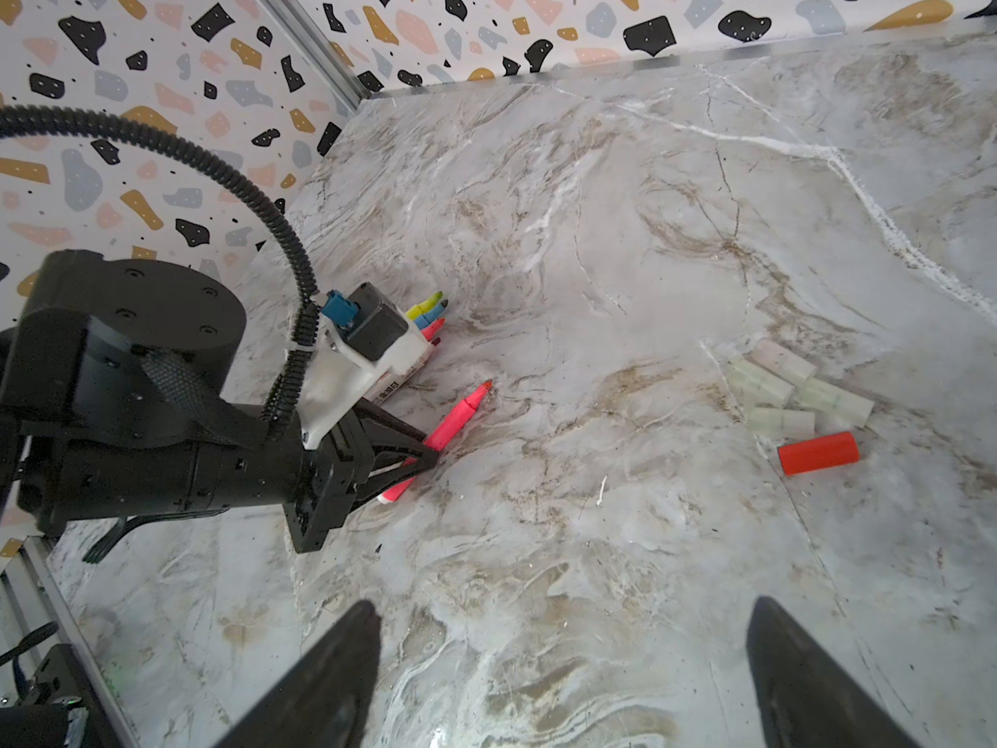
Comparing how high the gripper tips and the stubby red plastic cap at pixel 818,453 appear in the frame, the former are lower.
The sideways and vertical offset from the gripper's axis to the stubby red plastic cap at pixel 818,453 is 14.2 cm to the right and 7.1 cm down.
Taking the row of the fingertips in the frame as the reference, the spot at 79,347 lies above it.
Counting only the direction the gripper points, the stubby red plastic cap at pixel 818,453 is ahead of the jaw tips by 14.2 cm.
